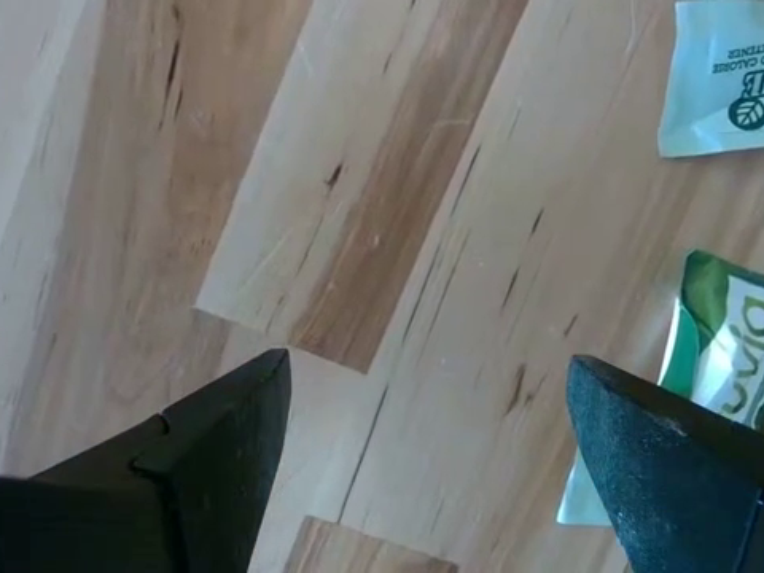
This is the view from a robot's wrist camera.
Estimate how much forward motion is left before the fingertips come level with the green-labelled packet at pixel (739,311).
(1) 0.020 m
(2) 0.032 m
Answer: 1
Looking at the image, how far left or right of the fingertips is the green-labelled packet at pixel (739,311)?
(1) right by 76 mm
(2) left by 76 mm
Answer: 1
